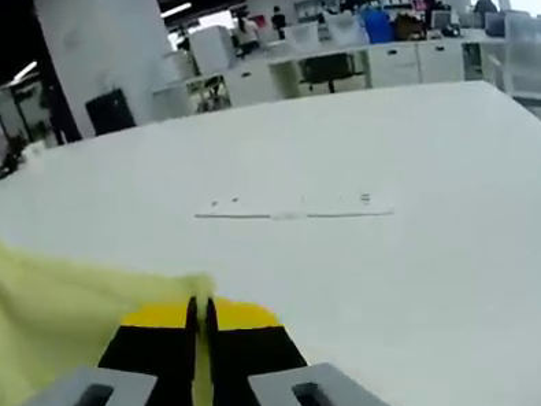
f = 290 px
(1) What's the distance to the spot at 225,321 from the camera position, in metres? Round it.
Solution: 0.09 metres
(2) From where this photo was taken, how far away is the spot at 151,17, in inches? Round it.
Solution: 103 inches
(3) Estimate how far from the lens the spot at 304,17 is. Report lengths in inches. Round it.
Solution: 203 inches
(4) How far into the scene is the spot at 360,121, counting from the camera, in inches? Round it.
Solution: 24 inches
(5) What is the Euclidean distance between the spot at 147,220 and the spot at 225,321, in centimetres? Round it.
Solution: 42 centimetres
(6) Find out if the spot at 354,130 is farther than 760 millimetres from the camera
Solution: No
